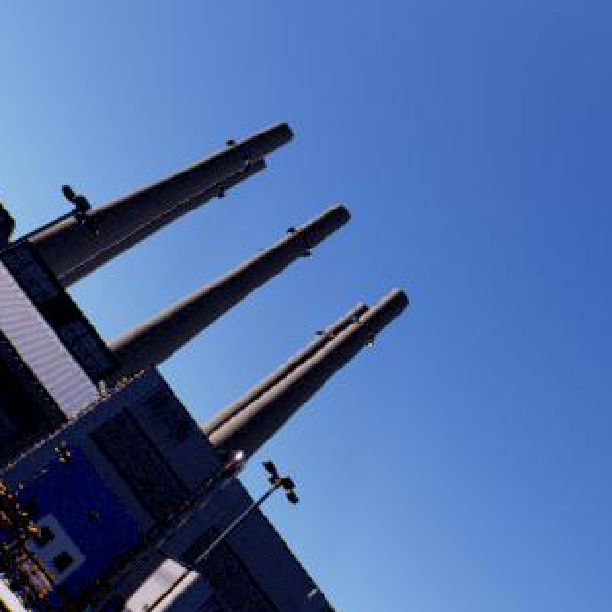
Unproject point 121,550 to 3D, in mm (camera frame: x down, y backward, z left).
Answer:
(11901, -36306, 8647)

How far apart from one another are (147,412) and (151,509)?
496 cm

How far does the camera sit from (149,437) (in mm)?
37587

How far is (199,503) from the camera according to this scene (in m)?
36.8

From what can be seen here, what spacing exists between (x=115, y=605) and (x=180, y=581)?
23.5 ft

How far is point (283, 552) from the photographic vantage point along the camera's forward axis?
3928cm

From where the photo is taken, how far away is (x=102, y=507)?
36269 mm

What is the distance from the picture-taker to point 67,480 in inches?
1413

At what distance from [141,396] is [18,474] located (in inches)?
248

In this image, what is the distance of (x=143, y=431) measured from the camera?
1476 inches

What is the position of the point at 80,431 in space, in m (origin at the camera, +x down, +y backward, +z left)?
(5.97, -36.23, 10.90)

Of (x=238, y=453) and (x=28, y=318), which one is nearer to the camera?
(x=238, y=453)

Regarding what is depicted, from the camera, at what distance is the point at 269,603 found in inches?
1518

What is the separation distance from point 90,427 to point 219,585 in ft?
36.1

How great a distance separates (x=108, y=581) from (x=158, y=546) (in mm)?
2540

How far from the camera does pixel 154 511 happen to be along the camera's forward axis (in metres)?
37.1

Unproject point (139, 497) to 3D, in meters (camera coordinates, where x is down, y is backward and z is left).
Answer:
(9.59, -36.95, 8.08)

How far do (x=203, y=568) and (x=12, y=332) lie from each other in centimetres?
1637

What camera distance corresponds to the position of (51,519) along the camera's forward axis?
1397 inches

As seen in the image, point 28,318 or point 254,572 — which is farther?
point 28,318
